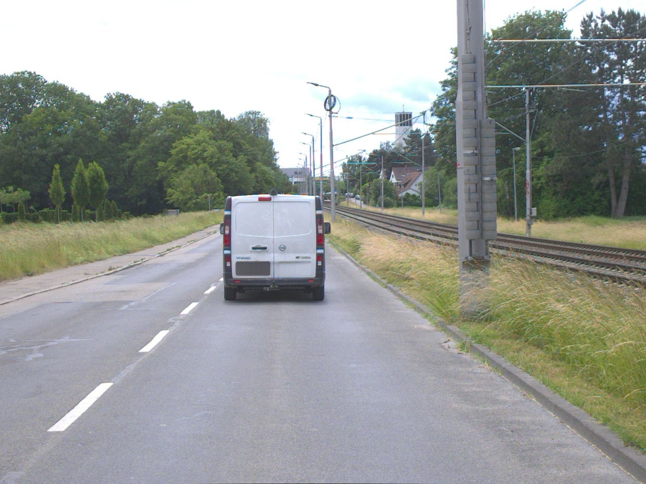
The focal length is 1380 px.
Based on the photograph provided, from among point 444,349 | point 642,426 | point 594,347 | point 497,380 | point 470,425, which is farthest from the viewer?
point 444,349

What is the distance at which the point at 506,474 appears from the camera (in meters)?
8.54

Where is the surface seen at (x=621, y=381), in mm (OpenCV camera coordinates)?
(2363, 1099, 10984)

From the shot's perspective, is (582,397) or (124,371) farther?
(124,371)

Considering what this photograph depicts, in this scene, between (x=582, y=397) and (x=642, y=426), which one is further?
(x=582, y=397)

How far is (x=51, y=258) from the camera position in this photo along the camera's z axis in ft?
136

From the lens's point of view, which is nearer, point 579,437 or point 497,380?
point 579,437

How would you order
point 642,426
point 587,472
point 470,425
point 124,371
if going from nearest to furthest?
1. point 587,472
2. point 642,426
3. point 470,425
4. point 124,371

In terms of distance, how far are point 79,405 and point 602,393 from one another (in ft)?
14.4

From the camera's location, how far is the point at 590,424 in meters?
9.93

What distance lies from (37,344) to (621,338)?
382 inches

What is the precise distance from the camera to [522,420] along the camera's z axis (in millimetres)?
10788

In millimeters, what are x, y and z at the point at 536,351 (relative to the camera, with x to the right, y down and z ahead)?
(2265, 1152, 14706)

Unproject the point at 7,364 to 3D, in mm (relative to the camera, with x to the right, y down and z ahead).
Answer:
(-3532, 1356, 15442)

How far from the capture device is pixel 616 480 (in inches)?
324

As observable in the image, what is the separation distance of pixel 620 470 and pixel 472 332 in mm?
9077

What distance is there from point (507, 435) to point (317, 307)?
14633 mm

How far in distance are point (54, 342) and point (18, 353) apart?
152 cm

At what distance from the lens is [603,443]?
9190mm

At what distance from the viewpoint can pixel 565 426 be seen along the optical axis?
10367mm

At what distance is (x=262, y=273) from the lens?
24.0m

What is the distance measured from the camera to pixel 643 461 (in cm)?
838

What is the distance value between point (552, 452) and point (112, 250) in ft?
146
